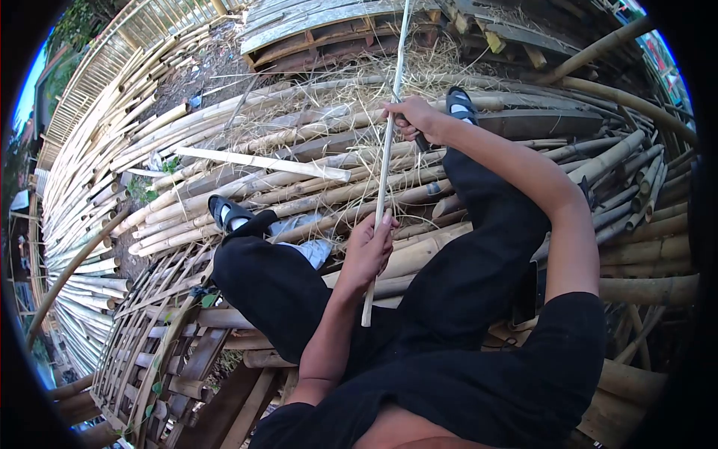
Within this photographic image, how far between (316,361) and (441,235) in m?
0.43

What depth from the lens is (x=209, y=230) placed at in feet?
2.63

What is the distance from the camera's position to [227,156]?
32.52 inches

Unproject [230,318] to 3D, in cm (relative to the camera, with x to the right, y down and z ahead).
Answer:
(-33.5, 27.8, 50.8)

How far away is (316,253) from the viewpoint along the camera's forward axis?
0.73 metres

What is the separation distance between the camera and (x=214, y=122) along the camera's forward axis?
3.322 ft

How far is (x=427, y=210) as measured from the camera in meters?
0.75

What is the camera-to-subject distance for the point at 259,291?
1.087 ft

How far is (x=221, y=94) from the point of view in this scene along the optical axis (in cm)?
119.3

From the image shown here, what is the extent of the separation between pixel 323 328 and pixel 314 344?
0.133ft

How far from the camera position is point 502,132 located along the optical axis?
28.40 inches

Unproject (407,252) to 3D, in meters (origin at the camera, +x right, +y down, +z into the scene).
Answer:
(0.128, 0.091, 0.543)

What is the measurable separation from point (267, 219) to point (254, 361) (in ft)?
1.50

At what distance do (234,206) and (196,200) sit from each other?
8.84 inches

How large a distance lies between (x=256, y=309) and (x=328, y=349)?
0.13 meters

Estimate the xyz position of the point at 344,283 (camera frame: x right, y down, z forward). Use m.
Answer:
(-0.014, 0.098, 0.320)

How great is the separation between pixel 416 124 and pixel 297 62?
102.5 cm

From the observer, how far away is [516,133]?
70.9 centimetres
